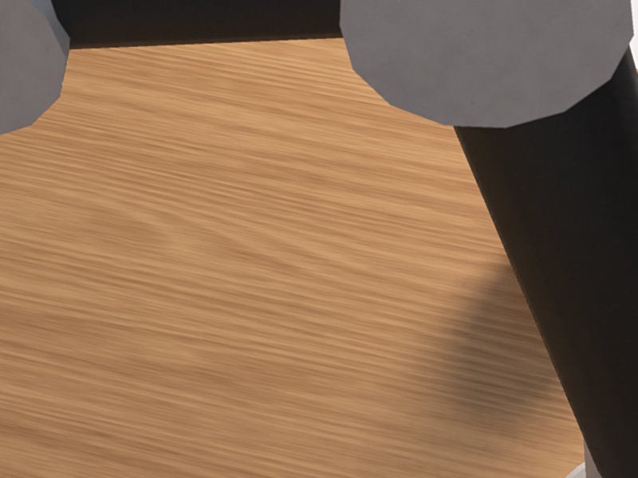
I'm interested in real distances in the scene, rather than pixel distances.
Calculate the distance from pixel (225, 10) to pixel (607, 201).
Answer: 148 mm
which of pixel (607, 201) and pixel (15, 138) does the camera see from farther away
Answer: Pixel (15, 138)
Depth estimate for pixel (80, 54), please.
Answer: 1039 mm
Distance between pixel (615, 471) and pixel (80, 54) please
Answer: 511 mm
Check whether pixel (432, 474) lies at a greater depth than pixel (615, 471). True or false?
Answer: True
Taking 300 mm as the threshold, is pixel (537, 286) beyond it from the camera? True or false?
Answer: True
